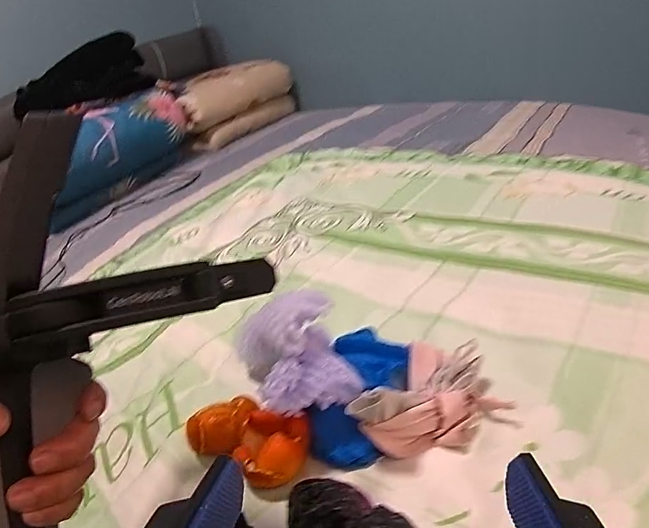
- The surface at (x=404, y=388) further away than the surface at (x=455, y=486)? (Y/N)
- Y
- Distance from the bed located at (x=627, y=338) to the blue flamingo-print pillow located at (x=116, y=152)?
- about 153.9 centimeters
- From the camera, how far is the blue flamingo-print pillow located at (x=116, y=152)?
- about 139.6 centimeters
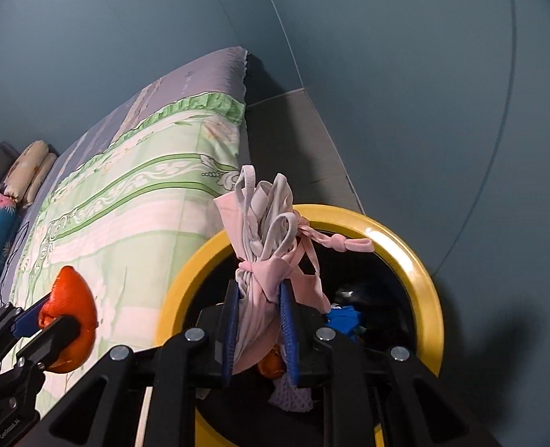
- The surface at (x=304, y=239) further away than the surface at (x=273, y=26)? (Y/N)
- N
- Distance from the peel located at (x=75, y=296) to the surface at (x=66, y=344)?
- about 3.2 centimeters
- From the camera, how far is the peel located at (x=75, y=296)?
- about 11.0 centimeters
